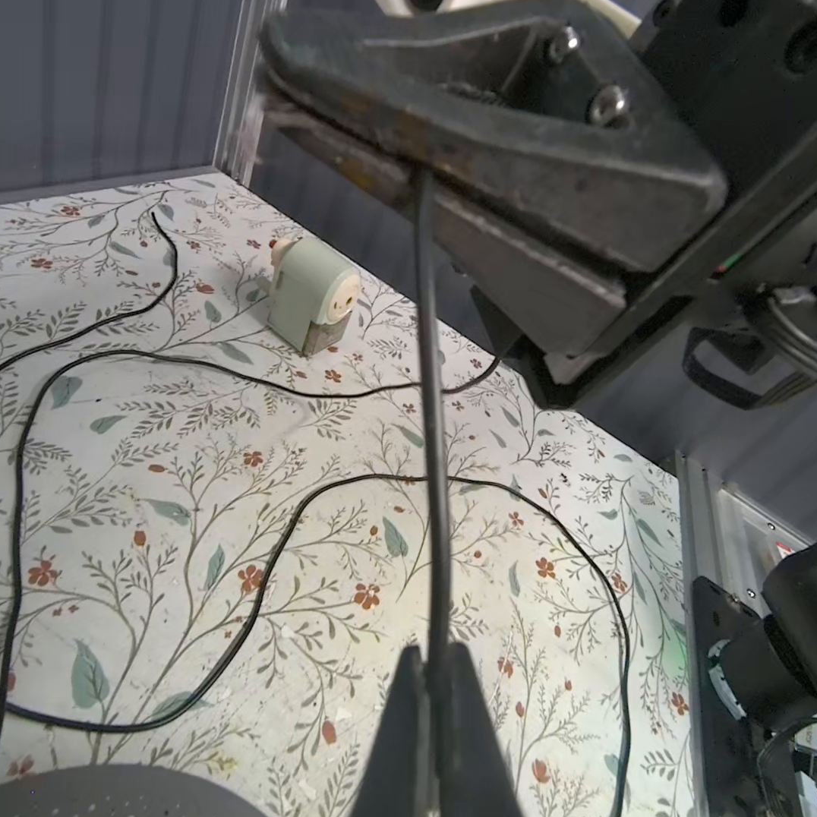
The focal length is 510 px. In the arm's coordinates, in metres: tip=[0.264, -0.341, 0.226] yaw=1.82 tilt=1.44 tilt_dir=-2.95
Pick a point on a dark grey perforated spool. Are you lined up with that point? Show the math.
Dark grey perforated spool: pixel (114, 800)
Spot straight below the gripper: below the picture
Error right in the picture ≈ -0.055 m
Error up in the picture ≈ 0.019 m
Picture right, in the arm's axes = (cos(yaw), sin(yaw)) = (cos(1.82), sin(1.82)) = (-0.247, 0.969)
Picture up, in the arm's axes = (-sin(yaw), cos(yaw)) = (-0.969, -0.247)
Move = error right × picture right + error up × picture up = -0.055 × (-0.247, 0.969) + 0.019 × (-0.969, -0.247) = (-0.005, -0.058) m
Goal = tip + move = (0.264, -0.341) + (-0.005, -0.058) = (0.259, -0.399) m
Length of the move = √((-0.005)² + (-0.058)²) = 0.058 m
Lined up (within 0.02 m)? 0.058 ≥ 0.02, so no
